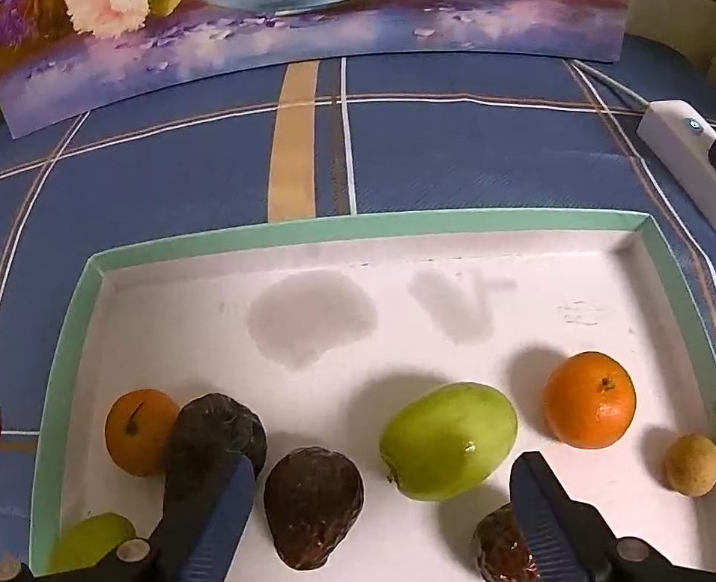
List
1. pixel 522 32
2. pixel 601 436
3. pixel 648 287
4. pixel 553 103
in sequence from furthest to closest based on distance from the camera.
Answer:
pixel 522 32 → pixel 553 103 → pixel 648 287 → pixel 601 436

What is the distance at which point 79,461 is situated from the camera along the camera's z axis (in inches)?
6.81

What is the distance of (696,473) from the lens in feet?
0.449

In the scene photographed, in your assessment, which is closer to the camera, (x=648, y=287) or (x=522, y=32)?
(x=648, y=287)

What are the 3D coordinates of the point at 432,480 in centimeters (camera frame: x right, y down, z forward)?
(2.4, 6.2, 14.0)

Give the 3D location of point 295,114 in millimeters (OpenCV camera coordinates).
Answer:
(-43, -121, 296)

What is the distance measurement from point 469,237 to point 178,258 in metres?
0.141

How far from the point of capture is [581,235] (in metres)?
0.213

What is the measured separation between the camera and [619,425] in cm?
14.6

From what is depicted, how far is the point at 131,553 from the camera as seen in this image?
67 millimetres

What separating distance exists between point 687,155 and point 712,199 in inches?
1.37

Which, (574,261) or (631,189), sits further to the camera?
(631,189)

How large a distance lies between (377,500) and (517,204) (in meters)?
0.171

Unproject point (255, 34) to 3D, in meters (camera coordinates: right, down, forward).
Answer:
(-0.084, -0.210, 0.326)

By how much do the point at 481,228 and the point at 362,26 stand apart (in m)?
0.224

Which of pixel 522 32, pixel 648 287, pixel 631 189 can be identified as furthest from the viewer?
pixel 522 32

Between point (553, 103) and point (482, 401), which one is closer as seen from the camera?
point (482, 401)

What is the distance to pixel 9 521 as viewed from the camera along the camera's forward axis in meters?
0.161

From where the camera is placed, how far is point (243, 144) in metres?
0.280

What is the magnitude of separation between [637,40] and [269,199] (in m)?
0.447

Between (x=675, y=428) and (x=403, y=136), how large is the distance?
0.734ft

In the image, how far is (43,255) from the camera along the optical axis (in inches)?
9.87

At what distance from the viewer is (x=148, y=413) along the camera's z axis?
161 mm
